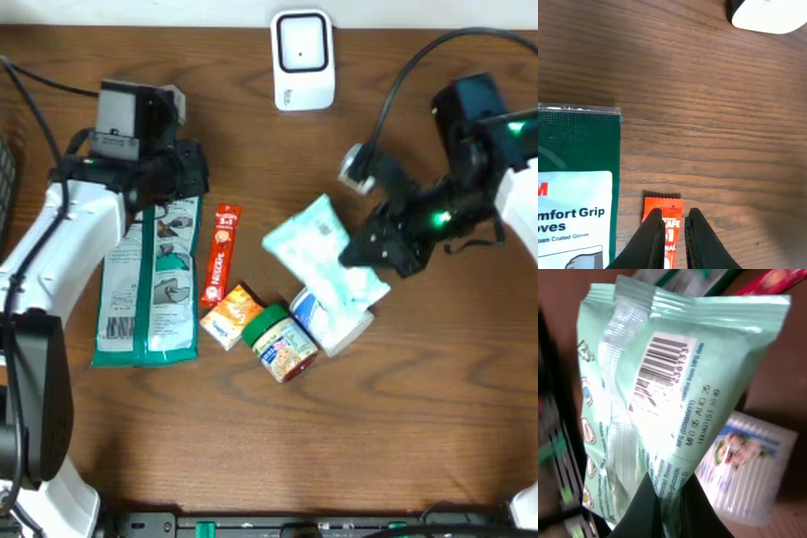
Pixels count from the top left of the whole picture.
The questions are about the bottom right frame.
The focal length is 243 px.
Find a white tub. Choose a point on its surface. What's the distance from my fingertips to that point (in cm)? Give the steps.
Where the fingertips would meet: at (665, 491), depth ~ 9.5 cm
White tub: at (746, 463), depth ~ 19.4 cm
Ahead = object depth - fingertip depth = 19.4 - 9.5 = 9.9 cm
Right of the fingertips ~ 6.5 cm
Down from the fingertips ~ 1.4 cm
Straight-line distance = sqrt(ahead**2 + right**2 + down**2) = sqrt(9.9**2 + 6.5**2 + 1.4**2) = 11.9 cm
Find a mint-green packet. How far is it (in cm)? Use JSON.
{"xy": [653, 396], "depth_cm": 8.1}
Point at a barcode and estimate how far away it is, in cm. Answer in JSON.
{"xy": [667, 362], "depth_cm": 7.8}
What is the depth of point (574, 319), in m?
0.468
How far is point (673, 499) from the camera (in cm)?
7.8
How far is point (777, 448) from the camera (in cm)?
19.4
